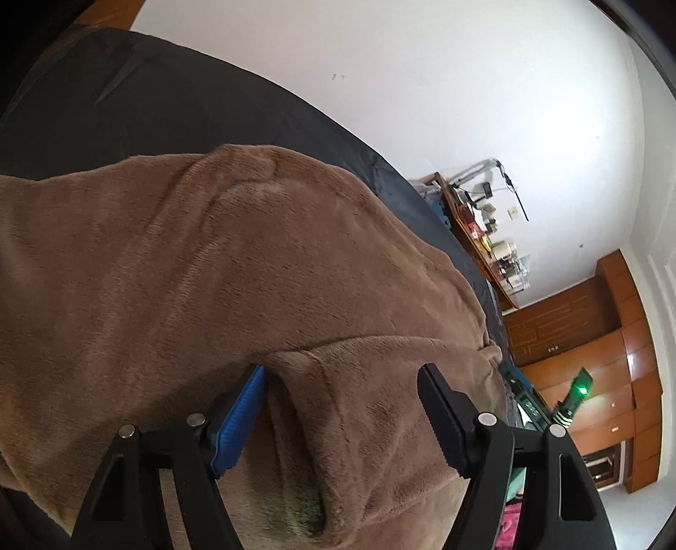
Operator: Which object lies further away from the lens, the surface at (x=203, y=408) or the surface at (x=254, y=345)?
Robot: surface at (x=254, y=345)
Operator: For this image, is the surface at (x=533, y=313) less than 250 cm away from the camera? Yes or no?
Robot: no
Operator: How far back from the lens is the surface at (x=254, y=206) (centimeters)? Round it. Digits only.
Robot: 14
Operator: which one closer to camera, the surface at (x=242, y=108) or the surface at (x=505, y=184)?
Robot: surface at (x=242, y=108)
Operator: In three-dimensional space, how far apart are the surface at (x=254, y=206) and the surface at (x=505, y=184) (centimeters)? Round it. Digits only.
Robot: 197
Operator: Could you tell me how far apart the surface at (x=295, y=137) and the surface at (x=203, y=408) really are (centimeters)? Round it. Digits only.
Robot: 25
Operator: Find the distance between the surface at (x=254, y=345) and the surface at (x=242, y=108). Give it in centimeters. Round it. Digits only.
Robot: 22
